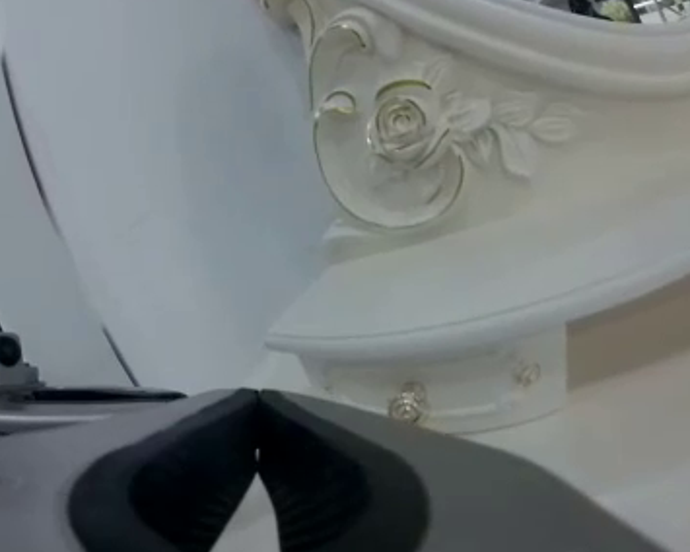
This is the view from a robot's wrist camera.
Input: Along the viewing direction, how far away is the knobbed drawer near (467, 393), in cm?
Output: The camera is 17.4 cm from the knobbed drawer near (467, 393).
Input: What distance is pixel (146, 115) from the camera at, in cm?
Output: The camera is 33.4 cm from pixel (146, 115).
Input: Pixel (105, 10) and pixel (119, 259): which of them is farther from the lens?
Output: Pixel (119, 259) is further away.
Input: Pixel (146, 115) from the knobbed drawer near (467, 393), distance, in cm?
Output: Just about 50.6 cm.
